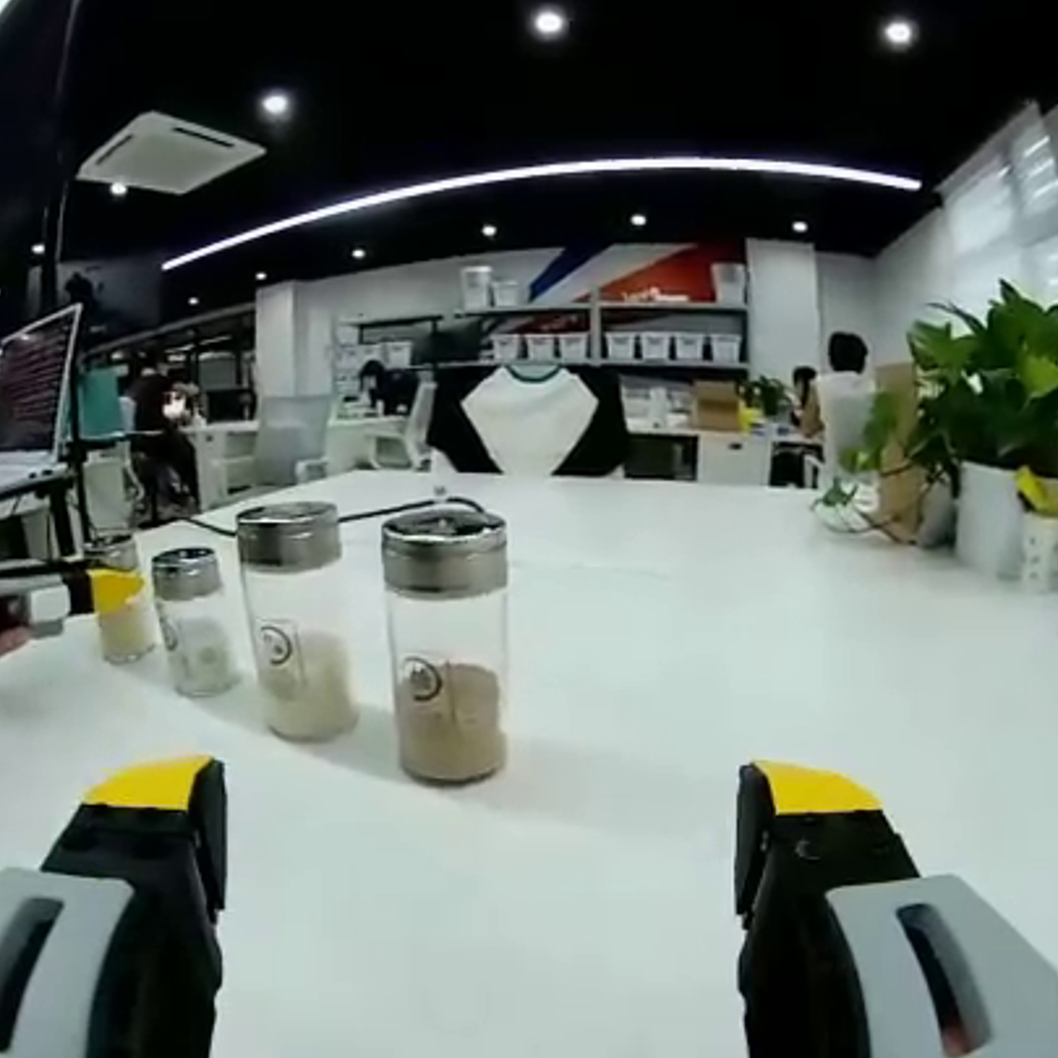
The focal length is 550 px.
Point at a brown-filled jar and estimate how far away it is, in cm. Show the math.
Location: (445, 643)
Opposite edges: (389, 645), (504, 639)
Span in pixels = √((504 - 389)² + (645 - 639)²) = 115 px
Actual span ≈ 4.9 cm
Distance from the camera = focal length · actual span / span in pixels = 550 · 4.9 / 115 = 23.4 cm
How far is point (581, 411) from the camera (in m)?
1.26
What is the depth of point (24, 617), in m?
0.25
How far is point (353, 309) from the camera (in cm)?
547.2
